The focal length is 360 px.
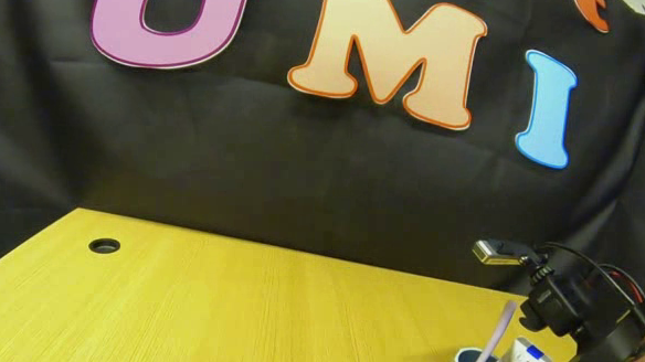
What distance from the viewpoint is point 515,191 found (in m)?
0.678

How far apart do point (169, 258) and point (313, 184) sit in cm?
28.9

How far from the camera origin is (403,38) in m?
0.590

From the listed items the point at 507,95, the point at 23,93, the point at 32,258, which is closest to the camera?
the point at 32,258

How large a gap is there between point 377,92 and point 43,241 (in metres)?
0.643

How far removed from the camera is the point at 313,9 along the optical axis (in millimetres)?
556

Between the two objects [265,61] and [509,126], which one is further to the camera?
[509,126]

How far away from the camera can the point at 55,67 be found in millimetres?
486

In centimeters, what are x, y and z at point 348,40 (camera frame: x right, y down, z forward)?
(5.4, -28.5, 57.9)

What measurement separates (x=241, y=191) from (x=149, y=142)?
19.6 centimetres

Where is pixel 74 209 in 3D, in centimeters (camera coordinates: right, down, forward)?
(-50.2, 3.6, 59.6)

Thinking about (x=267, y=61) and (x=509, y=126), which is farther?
(x=509, y=126)

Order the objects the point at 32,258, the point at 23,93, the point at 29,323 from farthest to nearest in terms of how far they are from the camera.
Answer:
the point at 23,93 → the point at 32,258 → the point at 29,323

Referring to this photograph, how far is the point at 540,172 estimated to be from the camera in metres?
0.673

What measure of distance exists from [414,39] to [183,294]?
621 millimetres

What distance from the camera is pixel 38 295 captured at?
322mm

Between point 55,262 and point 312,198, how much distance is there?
0.454 metres

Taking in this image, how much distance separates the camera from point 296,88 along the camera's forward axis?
0.589 m

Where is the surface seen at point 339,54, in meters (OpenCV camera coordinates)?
(0.037, -0.253, 0.583)

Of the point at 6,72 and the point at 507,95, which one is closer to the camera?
the point at 6,72

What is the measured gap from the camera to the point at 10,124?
0.468 meters

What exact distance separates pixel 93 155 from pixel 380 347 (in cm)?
61.6

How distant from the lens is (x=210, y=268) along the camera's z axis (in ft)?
1.702
